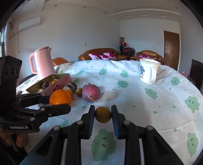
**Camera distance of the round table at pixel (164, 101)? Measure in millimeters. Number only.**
186

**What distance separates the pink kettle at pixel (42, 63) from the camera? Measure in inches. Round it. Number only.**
15

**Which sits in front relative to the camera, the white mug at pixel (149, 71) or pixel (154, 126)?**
pixel (154, 126)

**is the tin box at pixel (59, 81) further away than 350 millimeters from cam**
no

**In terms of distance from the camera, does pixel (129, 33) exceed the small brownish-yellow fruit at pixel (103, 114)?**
yes

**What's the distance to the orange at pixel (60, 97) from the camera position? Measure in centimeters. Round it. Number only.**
12

